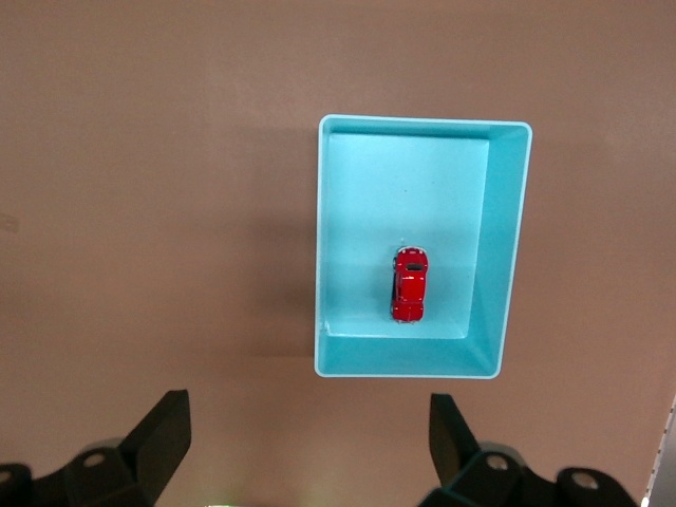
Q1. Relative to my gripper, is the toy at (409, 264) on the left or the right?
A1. right

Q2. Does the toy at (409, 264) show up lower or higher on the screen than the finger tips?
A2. higher

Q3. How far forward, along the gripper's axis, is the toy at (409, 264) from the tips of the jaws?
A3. 398 mm

